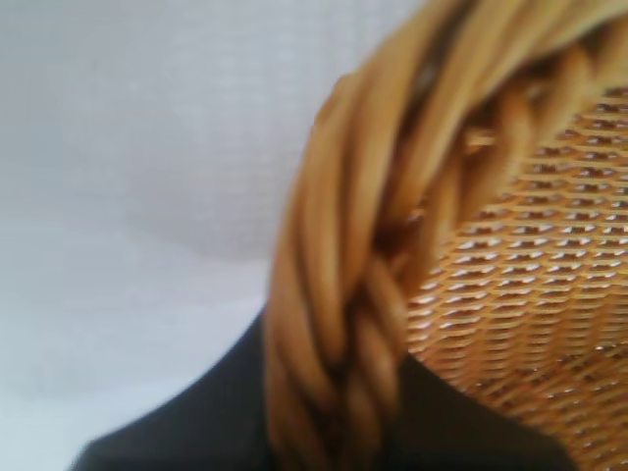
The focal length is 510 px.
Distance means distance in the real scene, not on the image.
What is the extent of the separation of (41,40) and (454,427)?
172mm

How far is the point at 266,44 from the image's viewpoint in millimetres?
191

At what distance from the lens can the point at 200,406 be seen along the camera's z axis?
0.070m

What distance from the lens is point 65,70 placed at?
172mm

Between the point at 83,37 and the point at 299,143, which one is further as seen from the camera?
the point at 299,143

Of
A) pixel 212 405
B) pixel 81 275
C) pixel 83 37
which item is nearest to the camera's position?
pixel 212 405

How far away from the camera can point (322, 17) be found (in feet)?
0.634

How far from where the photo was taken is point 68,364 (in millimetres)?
207

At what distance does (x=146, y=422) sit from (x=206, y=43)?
5.90 inches

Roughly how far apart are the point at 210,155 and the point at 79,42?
57 millimetres

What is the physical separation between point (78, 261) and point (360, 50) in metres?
0.137

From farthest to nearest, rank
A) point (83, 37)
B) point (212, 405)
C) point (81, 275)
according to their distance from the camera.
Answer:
point (81, 275), point (83, 37), point (212, 405)

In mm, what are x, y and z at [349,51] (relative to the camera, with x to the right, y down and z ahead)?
(12, -68, 201)

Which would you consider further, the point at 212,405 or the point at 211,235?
the point at 211,235

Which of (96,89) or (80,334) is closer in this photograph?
(96,89)

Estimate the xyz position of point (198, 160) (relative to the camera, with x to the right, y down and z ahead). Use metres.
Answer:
(-0.047, -0.024, 0.197)

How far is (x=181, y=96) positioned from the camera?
0.613 ft

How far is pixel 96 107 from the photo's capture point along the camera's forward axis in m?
0.179

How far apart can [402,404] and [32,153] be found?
0.162 metres

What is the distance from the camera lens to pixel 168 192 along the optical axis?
197 millimetres

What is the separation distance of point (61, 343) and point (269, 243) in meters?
0.091

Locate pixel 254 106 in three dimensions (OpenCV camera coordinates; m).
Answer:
(-0.025, -0.045, 0.197)

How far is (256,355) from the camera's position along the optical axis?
88mm
